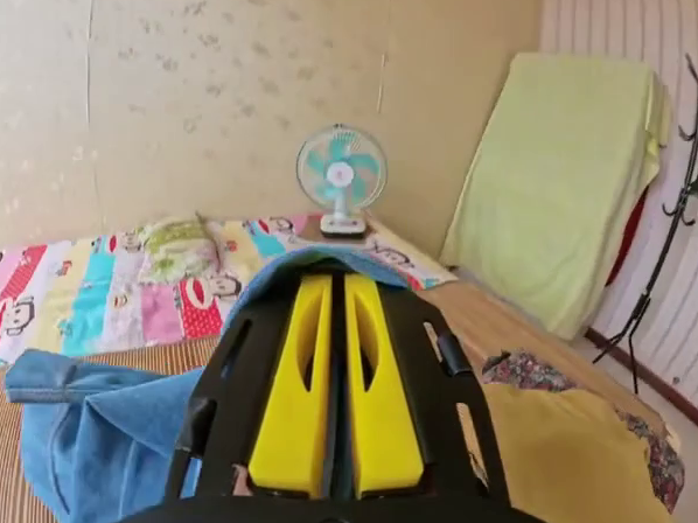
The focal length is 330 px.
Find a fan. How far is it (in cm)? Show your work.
Position in the image: (342, 168)
Edge pixels: (310, 198), (385, 164)
Apparent size = √((385 - 310)² + (198 - 164)²) = 82 px
True size ≈ 27.0 cm
Depth = focal length · true size / apparent size = 330 · 27.0 / 82 = 108.7 cm
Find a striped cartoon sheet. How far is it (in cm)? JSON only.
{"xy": [62, 297], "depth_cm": 67.6}
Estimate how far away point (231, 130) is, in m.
1.019
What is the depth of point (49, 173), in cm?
82.3
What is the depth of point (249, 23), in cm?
86.0
